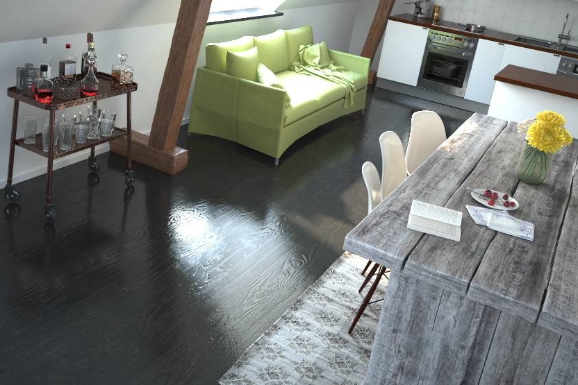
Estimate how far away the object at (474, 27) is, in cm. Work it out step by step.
Opposite edges: (459, 24), (485, 29)
Physical span ≈ 32.9 cm
Apparent span = √((485 - 459)² + (29 - 24)²) = 26 px
Focal length ≈ 620 px
Distance from the camera = focal length · physical span / apparent span = 620 · 32.9 / 26 = 784.5 cm
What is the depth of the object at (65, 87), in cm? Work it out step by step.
Opposite edges: (53, 89), (79, 89)
Physical span ≈ 15.2 cm
Apparent span = 79 - 53 = 26 px
Distance from the camera = focal length · physical span / apparent span = 620 · 15.2 / 26 = 362.5 cm
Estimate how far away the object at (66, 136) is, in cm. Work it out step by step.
Opposite edges: (66, 122), (66, 151)
Physical span ≈ 17.2 cm
Apparent span = 151 - 122 = 29 px
Distance from the camera = focal length · physical span / apparent span = 620 · 17.2 / 29 = 367.7 cm
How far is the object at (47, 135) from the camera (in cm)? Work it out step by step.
Opposite edges: (46, 122), (47, 151)
Physical span ≈ 17.0 cm
Apparent span = √((47 - 46)² + (151 - 122)²) = 29 px
Distance from the camera = focal length · physical span / apparent span = 620 · 17.0 / 29 = 363.4 cm
